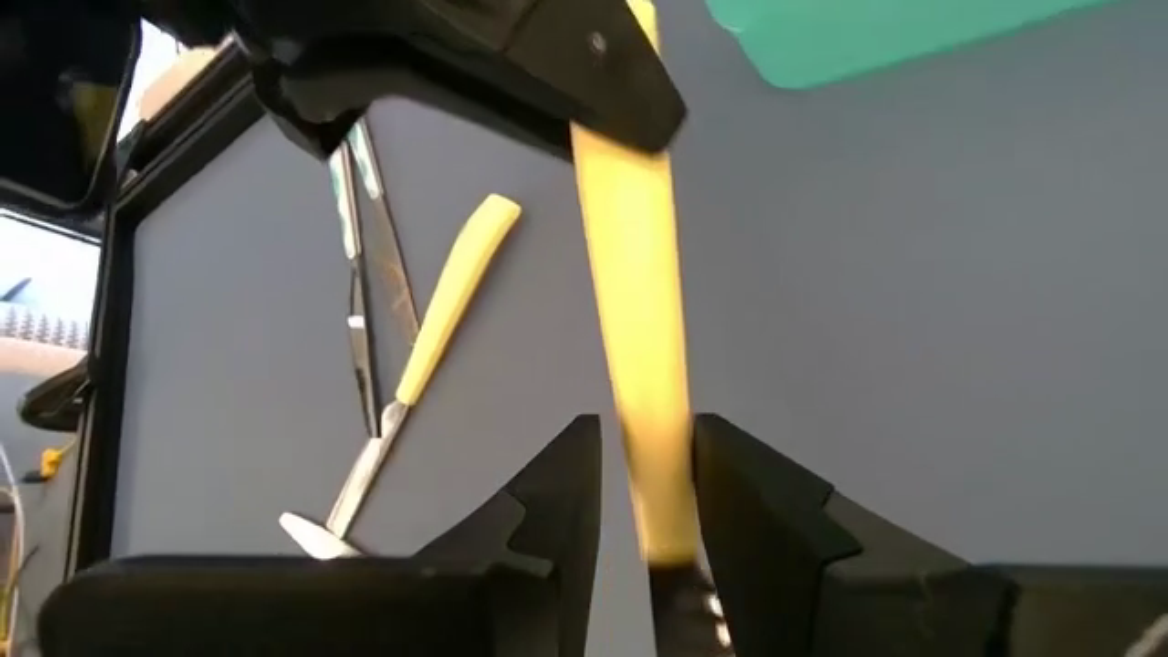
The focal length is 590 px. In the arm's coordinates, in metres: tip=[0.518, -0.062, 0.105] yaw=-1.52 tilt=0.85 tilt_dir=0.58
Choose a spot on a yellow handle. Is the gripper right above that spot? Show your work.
Yellow handle: pixel (628, 274)
Going straight down, the gripper lands at: (643, 437)
Error right in the image ≈ 0.005 m (as if seen from straight overhead; perspective puts the point's pixel left of the landing spot)
Error up in the image ≈ 0.026 m
Image right, in the arm's axes = (cos(yaw), sin(yaw)) = (cos(-1.52), sin(-1.52)) = (0.051, -0.999)
Image up, in the arm's axes = (-sin(yaw), cos(yaw)) = (0.999, 0.051)
Move = error right × image right + error up × image up = 0.005 × (0.051, -0.999) + 0.026 × (0.999, 0.051) = (0.026, -0.004) m
New position = tip + move = (0.518, -0.062) + (0.026, -0.004) = (0.544, -0.066) m
Length of the move = √(0.026² + (-0.004)²) = 0.026 m
Lined up (within 0.02 m)? 0.026 ≥ 0.02, so no
